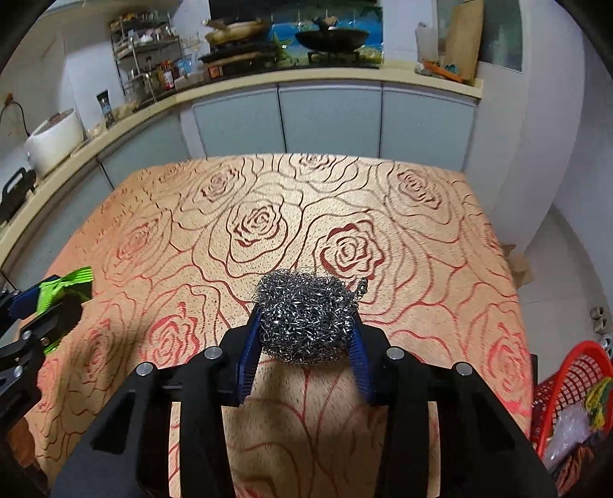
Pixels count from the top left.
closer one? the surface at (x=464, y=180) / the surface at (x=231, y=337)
The surface at (x=231, y=337)
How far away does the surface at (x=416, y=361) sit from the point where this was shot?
70 mm
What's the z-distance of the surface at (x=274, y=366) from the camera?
140 mm
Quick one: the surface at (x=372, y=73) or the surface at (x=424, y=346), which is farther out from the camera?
The surface at (x=372, y=73)
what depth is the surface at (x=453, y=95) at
573 mm
